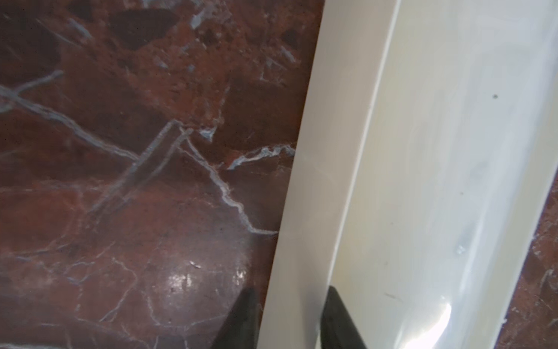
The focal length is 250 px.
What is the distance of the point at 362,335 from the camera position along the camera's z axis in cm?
17.0

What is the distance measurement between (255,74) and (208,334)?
5.54 inches

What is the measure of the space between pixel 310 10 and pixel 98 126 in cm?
11.3

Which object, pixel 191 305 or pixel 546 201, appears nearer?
pixel 191 305

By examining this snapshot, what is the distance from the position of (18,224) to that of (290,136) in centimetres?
13.1

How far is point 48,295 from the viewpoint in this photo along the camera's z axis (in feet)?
0.428

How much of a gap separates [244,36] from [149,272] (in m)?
0.123

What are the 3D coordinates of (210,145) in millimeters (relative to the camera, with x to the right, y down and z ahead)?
(-34, -14, 128)

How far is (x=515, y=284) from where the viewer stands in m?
0.207

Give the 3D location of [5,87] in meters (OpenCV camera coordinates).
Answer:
(-0.111, -0.034, 0.105)

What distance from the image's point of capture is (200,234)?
139mm

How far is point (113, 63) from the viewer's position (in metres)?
0.111

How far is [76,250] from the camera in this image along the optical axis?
12.8 cm

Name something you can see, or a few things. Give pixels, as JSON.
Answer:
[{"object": "roll", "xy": [455, 167]}]

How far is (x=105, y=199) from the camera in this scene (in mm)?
124

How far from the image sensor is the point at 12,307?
5.06 inches

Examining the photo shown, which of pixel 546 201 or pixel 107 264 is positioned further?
pixel 546 201

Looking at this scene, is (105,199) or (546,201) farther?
(546,201)
